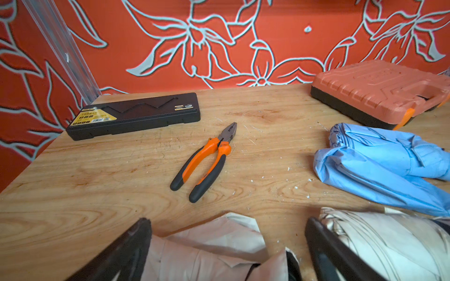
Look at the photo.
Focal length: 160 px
(1) How far is the blue umbrella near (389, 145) in front of your fingers, counting only the direction they point? In meters, please. Tell me briefly.
Solution: Looks like 0.132 m.
(2) Tell me if the blue umbrella is further right than the fingers. Yes or no?
Solution: Yes.
